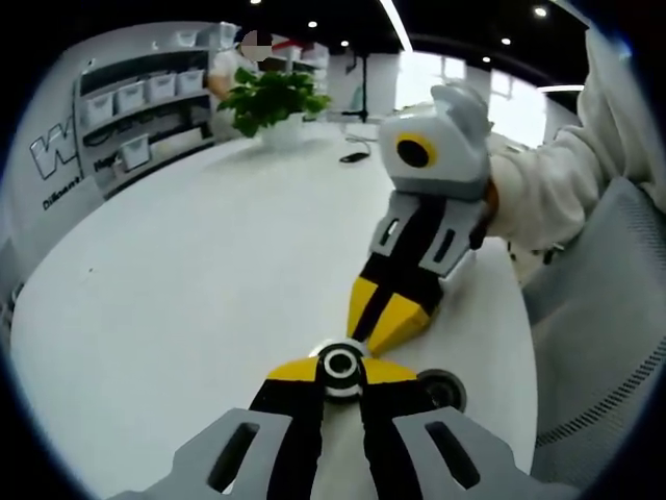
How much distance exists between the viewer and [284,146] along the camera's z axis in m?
0.644

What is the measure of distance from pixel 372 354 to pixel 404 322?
0.031 meters

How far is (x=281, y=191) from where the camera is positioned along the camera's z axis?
37.4 centimetres

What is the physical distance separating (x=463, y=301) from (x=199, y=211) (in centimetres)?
40.1

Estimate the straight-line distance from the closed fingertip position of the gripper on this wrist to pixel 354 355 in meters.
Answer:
0.010

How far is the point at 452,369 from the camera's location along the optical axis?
0.132 m

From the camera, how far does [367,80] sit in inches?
155.71

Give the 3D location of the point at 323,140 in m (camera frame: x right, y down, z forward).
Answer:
(-0.064, -0.481, 0.830)

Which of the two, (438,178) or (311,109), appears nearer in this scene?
(438,178)

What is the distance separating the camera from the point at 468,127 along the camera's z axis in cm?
10.7

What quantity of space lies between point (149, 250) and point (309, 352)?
28.2 cm

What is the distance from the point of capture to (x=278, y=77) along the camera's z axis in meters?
0.488

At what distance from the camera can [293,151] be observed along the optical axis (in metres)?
0.642

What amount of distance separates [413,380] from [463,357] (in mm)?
91

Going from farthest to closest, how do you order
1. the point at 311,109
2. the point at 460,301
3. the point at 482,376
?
the point at 311,109 → the point at 460,301 → the point at 482,376

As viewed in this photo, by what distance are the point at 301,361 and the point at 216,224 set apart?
261 millimetres

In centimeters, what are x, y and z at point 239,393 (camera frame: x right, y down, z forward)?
(-6.6, 9.2, 11.7)

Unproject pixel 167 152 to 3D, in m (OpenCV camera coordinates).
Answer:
(-1.723, -1.040, 1.546)

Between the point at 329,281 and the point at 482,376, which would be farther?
the point at 329,281

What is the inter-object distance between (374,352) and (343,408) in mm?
43

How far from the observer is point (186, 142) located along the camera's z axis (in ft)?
5.631

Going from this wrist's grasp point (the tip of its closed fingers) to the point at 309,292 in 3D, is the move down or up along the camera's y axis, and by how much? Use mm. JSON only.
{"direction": "up", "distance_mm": 27}

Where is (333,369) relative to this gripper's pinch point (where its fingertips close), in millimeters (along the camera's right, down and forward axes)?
(-7, 8, 4)

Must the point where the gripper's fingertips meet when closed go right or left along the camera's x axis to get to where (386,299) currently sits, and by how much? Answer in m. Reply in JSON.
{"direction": "right", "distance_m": 0.031}

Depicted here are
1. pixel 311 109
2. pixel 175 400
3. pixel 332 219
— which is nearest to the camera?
pixel 175 400

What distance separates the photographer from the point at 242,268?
0.215m
